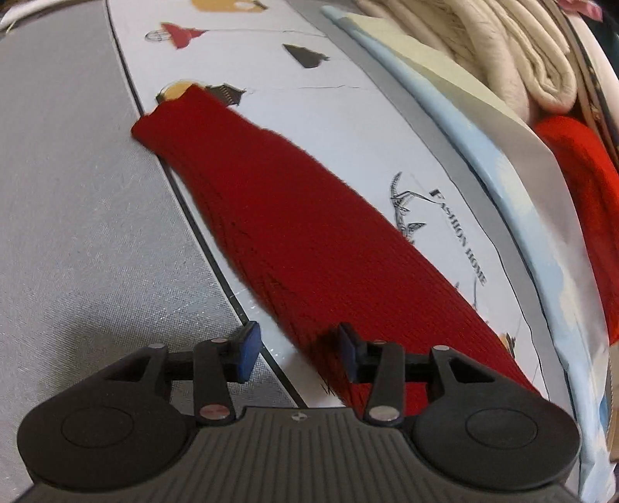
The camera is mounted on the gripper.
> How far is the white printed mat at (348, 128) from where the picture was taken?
About 28.3 cm
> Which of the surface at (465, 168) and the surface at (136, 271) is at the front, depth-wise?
The surface at (136, 271)
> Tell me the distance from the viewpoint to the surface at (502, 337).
About 27.8 cm
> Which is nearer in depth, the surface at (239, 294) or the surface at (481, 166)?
The surface at (239, 294)
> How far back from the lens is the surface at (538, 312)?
About 35.6 cm
